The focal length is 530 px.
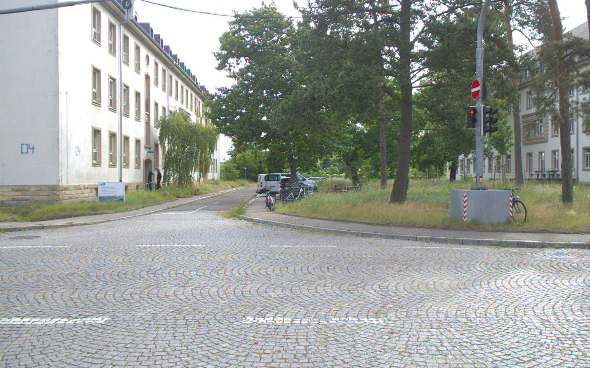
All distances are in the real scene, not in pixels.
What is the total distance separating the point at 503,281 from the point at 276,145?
32.7 m

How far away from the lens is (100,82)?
32.3m

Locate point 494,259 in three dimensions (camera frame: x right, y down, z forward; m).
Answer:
(3.62, 1.31, 9.60)

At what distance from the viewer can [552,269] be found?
8.66m

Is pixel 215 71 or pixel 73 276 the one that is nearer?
pixel 73 276

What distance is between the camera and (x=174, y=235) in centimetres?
1423

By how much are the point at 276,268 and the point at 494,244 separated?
6.58m

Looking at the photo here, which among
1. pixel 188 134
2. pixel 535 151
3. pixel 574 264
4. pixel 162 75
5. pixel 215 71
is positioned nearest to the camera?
pixel 574 264

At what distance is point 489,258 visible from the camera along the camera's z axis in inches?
384

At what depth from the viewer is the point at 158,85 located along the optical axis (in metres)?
47.1

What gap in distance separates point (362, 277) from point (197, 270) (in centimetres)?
268

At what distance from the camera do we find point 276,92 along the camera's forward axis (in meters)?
33.7

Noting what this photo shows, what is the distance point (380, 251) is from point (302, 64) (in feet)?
44.2

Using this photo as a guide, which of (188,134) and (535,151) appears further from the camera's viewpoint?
(535,151)

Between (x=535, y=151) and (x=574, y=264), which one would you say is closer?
(x=574, y=264)

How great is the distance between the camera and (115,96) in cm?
3528

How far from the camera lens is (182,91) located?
58799mm

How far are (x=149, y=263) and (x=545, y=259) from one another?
23.4ft

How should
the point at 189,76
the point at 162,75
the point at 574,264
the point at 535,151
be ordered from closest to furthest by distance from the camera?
the point at 574,264 < the point at 162,75 < the point at 535,151 < the point at 189,76

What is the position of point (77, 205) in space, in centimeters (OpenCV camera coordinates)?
(-981, 93, 2400)

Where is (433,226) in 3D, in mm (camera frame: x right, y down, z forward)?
(4056, 1201, 15570)

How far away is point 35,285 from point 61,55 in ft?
72.6

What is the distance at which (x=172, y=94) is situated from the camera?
5311 cm
